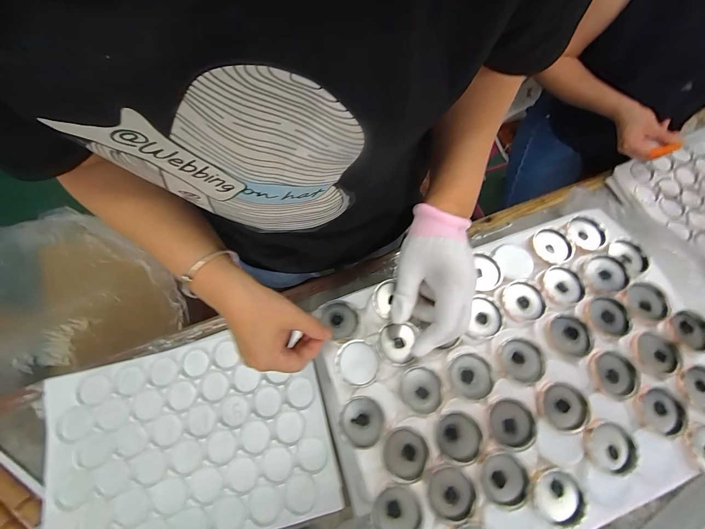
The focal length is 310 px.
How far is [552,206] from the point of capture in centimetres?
68.0

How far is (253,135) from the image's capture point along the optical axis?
0.178 metres

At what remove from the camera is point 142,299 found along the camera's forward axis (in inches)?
30.84

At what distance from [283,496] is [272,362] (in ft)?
1.052

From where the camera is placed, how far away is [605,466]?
306 mm

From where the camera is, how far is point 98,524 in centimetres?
46.6

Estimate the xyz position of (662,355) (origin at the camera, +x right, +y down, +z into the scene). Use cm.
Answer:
(34.8, 10.2, 34.5)

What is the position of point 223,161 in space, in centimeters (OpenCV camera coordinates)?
(-8.1, -6.5, 19.3)

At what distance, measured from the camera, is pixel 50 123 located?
0.528 ft

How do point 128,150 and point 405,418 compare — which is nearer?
point 128,150

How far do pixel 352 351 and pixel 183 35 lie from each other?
11.86 inches

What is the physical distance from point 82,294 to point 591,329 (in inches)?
38.61

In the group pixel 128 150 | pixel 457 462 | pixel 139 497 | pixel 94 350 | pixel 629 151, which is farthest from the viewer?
pixel 94 350

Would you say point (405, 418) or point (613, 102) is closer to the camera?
point (405, 418)

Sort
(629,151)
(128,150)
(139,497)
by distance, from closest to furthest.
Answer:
(128,150), (139,497), (629,151)

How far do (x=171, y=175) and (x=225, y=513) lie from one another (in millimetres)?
527

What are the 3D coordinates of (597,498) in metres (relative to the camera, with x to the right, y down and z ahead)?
(0.236, 0.225, 0.296)

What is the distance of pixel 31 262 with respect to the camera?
80.2 cm

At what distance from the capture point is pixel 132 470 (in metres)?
0.493

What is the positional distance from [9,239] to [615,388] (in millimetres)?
1278

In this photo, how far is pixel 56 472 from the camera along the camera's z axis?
0.479 metres

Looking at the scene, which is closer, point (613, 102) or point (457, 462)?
point (457, 462)

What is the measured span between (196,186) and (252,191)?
37 mm
